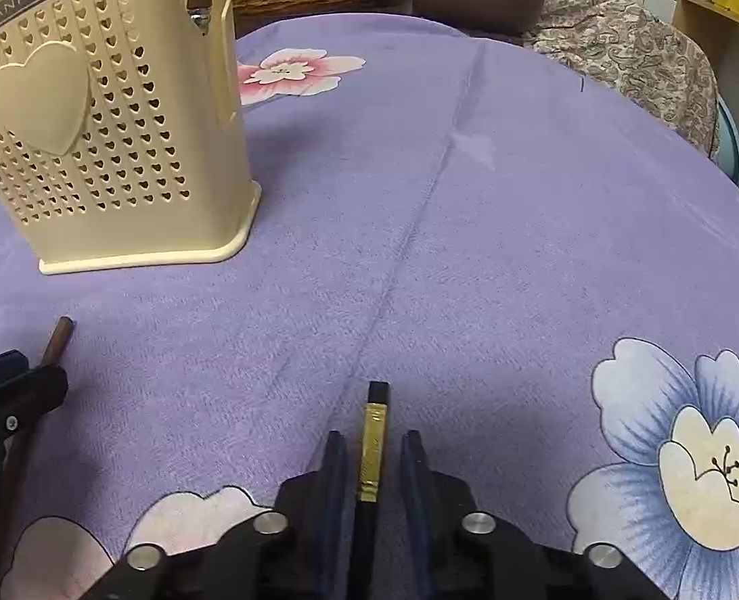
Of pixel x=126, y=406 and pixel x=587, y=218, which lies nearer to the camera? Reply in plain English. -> From the camera's viewpoint, the closer of pixel x=126, y=406 and pixel x=587, y=218 is pixel x=126, y=406.
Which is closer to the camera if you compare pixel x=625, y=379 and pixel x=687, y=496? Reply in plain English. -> Between pixel x=625, y=379 and pixel x=687, y=496, the lens is nearest to pixel x=687, y=496.
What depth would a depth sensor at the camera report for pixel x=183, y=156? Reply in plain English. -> The image puts pixel x=183, y=156 at a depth of 14 cm.
